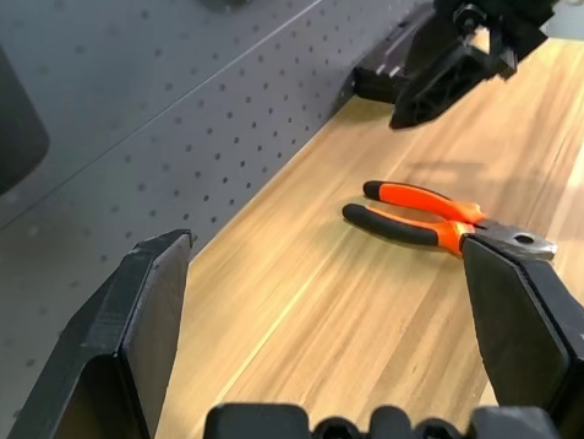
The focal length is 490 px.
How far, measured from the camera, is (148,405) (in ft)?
0.308

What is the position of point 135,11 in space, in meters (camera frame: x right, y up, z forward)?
(-0.093, 0.123, 0.287)

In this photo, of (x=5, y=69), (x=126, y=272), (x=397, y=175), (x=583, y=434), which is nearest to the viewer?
(x=583, y=434)

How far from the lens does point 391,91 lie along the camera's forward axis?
1.672 feet

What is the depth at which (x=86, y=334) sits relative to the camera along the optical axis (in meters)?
0.084

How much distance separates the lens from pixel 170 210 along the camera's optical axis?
35.7cm

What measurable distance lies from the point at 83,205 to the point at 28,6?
112 mm

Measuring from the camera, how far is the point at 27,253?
275 mm

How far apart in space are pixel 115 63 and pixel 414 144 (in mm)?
284

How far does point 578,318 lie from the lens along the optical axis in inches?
3.31

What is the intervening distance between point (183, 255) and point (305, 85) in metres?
0.364

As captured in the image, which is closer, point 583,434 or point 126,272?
point 583,434

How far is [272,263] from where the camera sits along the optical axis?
379mm

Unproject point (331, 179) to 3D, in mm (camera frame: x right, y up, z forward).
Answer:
(35, 36, 441)

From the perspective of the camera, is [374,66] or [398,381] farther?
[374,66]

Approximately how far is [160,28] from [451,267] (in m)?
0.254

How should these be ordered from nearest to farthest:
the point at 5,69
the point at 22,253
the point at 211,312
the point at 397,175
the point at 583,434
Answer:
1. the point at 583,434
2. the point at 5,69
3. the point at 22,253
4. the point at 211,312
5. the point at 397,175

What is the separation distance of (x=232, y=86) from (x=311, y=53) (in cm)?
11.2

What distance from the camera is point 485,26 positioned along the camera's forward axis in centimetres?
30.3

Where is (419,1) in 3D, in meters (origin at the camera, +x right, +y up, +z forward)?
(0.163, 0.279, 0.620)

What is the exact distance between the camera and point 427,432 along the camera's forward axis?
5.9 centimetres

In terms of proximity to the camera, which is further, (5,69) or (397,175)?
(397,175)

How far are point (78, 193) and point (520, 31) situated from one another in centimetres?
28.7
